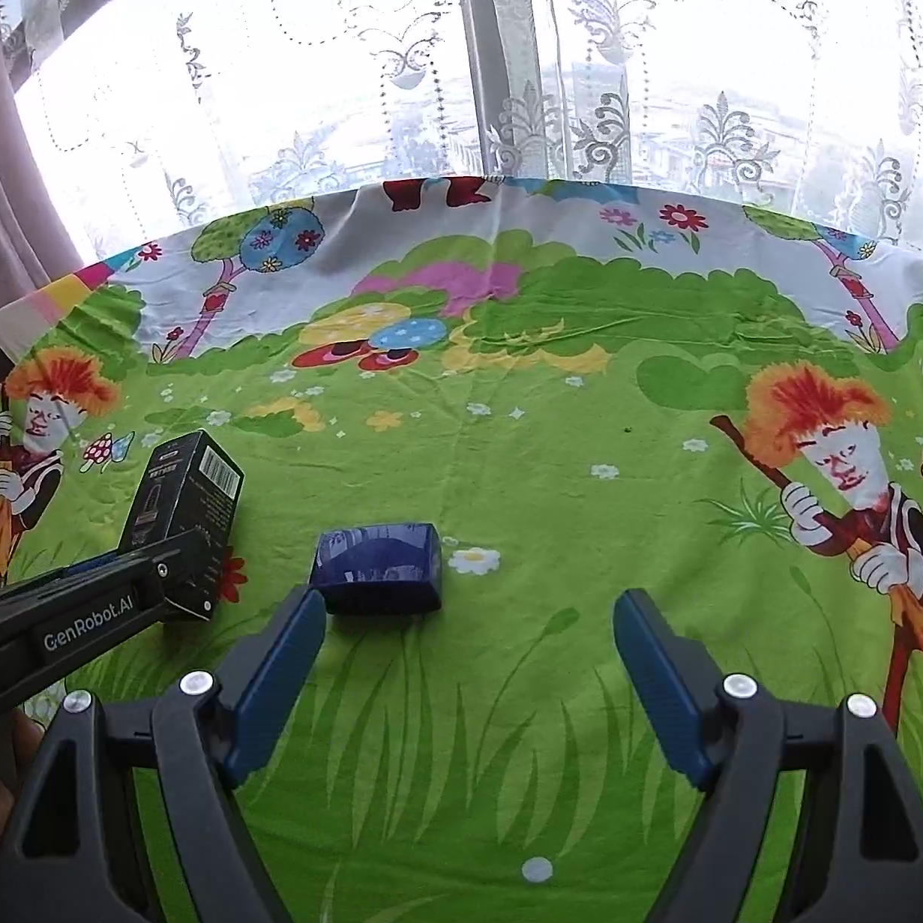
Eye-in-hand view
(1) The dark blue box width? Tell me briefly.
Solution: 3.5 cm
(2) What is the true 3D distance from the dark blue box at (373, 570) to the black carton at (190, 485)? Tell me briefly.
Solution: About 9.7 cm, straight-line.
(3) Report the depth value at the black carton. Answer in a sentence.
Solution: The depth is 18.0 cm.
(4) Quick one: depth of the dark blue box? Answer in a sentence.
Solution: I'd say 16.1 cm.
